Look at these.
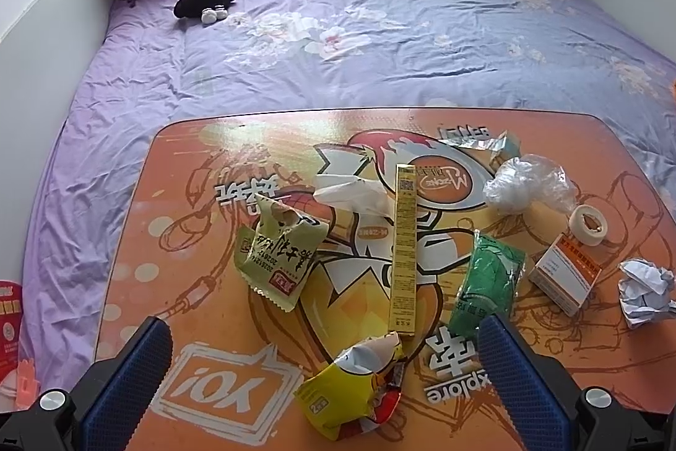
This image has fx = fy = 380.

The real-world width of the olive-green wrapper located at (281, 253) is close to 5.3 cm.
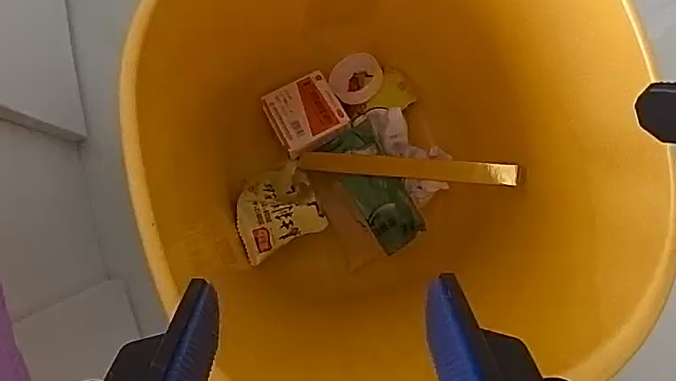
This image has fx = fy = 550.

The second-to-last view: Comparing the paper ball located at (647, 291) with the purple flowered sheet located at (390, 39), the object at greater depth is the purple flowered sheet.
